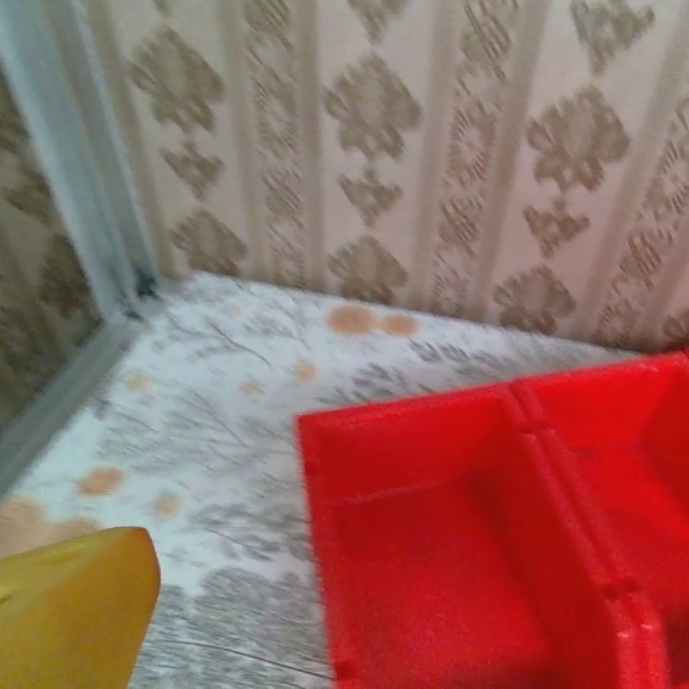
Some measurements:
How far are the fingers' ends from the red tray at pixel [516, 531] in cm? Answer: Around 23.3 cm to the red tray.
